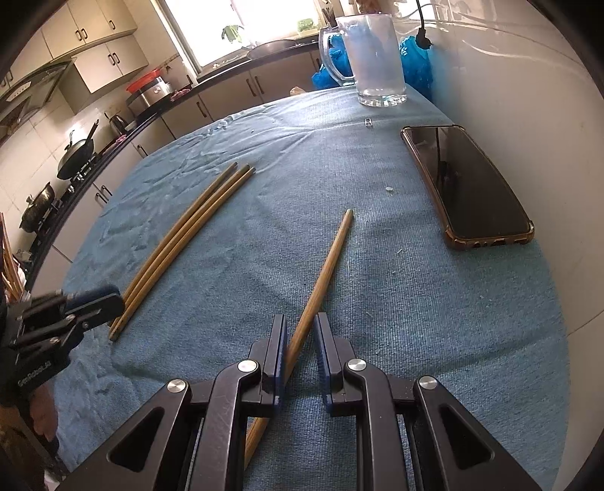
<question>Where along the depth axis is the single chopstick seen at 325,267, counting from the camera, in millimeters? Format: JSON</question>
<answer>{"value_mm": 143}</answer>
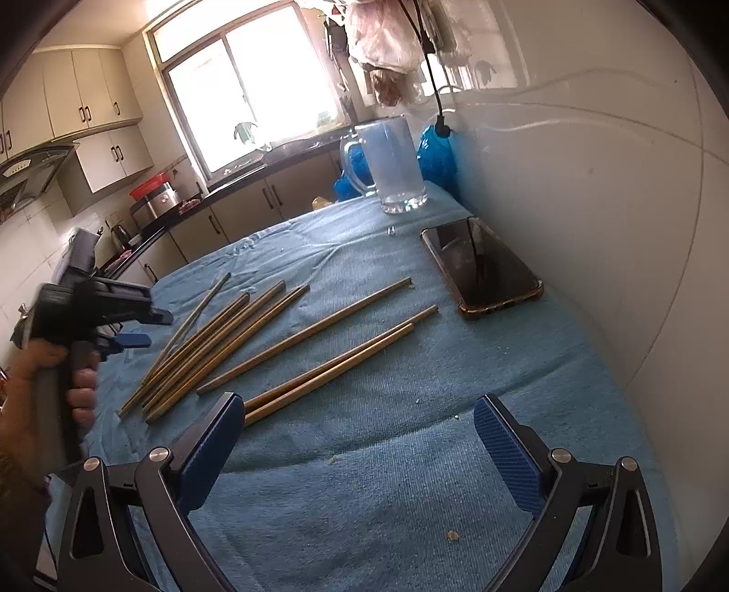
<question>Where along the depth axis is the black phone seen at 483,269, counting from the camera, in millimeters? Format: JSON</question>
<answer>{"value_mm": 240}</answer>
